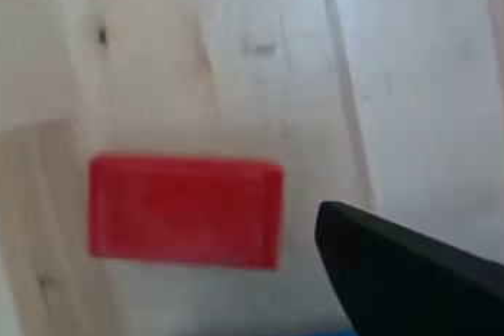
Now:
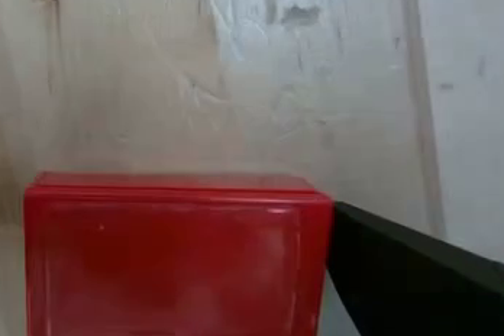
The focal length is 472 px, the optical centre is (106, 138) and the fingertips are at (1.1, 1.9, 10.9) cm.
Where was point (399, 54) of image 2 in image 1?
[332, 77]
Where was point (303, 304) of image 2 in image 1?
[267, 239]
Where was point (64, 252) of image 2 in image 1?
[109, 199]
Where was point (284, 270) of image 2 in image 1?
[254, 214]
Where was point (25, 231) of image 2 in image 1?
[84, 185]
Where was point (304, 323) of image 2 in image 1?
[269, 251]
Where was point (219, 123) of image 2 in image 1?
[213, 122]
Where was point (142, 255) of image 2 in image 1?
[160, 202]
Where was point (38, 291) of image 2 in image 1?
[95, 224]
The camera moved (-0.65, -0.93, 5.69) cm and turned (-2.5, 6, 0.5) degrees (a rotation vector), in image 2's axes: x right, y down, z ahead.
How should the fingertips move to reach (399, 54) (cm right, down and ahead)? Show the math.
Match in image 1: (332, 77)
Lens distortion: small
Corrected for the turn = (332, 77) rotated by (2.5, -6, -0.5) degrees = (275, 57)
Shift in x = 275 − 399 = -124 px
Pixels from centre = 275 − 106 = 169 px
Depth = (focal length × move right − pixels from centre × move ahead) / shift = (472 × (-0.65) − 169 × 5.69) / (-124) = (-306.8 − 961.61) / (-124) = -1268.41 / (-124) = 10.2 cm
Right of the camera = (x − centre x) × depth / focal length = (399 − 106) × 10.2 / 472 = 6.3 cm
Down from the camera = (y − centre y) × depth / focal length = (54 − 138) × 10.2 / 472 = -1.8 cm
Offset = (right, down, depth) − fingertips = (6.3, -1.8, 10.2) − (1.1, 1.9, 10.9) = (5.2, -3.7, -0.7) cm
Between the fingers? no
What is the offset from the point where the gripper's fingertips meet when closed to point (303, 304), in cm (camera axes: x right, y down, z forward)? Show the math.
Match in image 1: (267, 239)
Lens distortion: small
Corrected for the turn = (267, 239) rotated by (2.5, -6, -0.5) degrees = (213, 214)
Shift in x = 213 − 303 = -90 px
Pixels from centre = 213 − 106 = 107 px
Depth = (focal length × move right − pixels from centre × move ahead) / shift = (472 × (-0.65) − 107 × 5.69) / (-90) = (-306.8 − 608.83) / (-90) = -915.63 / (-90) = 10.2 cm
Right of the camera = (x − centre x) × depth / focal length = (303 − 106) × 10.2 / 472 = 4.3 cm
Down from the camera = (y − centre y) × depth / focal length = (304 − 138) × 10.2 / 472 = 3.6 cm
Offset = (right, down, depth) − fingertips = (4.3, 3.6, 10.2) − (1.1, 1.9, 10.9) = (3.2, 1.7, -0.7) cm
Between the fingers? maybe
